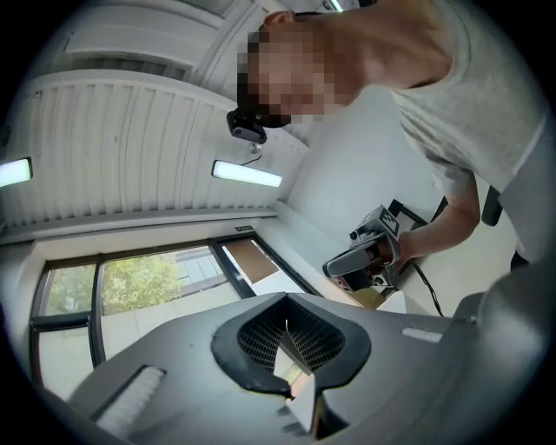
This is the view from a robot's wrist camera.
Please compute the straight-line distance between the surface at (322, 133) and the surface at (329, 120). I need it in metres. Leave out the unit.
0.291
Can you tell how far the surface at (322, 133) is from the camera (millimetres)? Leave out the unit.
2152
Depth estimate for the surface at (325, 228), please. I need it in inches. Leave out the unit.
95.1
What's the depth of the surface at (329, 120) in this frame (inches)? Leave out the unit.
79.4
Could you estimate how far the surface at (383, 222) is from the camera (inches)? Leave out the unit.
8.1
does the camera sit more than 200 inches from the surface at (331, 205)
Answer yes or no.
no
